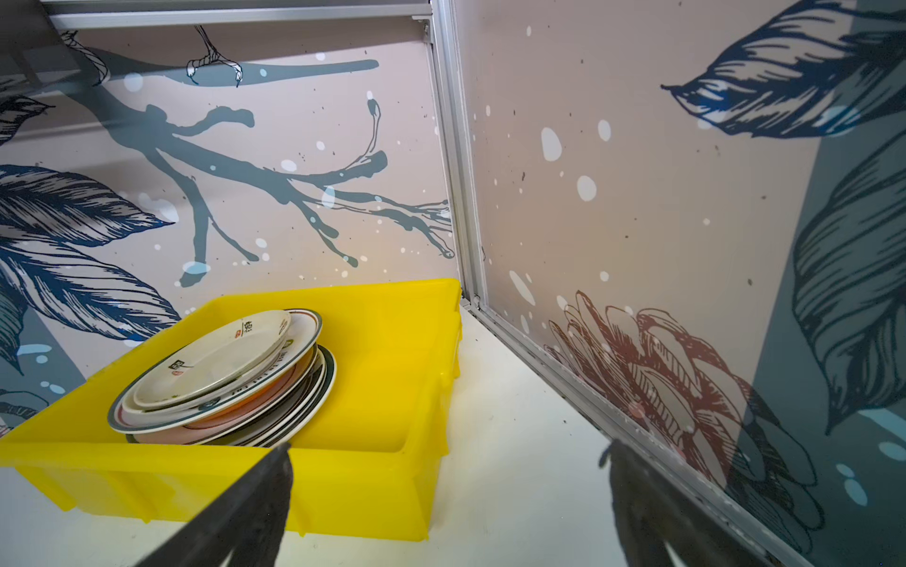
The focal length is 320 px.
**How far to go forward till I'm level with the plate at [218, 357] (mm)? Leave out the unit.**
232

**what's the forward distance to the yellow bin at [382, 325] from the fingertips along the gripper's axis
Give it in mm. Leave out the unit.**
293

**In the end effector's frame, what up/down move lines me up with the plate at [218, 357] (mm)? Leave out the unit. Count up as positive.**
-155

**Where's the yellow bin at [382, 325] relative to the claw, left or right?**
left

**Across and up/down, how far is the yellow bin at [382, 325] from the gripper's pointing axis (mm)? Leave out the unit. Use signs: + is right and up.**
(-94, -154)

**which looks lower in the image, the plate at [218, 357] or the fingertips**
the fingertips

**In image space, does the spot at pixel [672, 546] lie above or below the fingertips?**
below

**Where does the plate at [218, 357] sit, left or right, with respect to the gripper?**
left

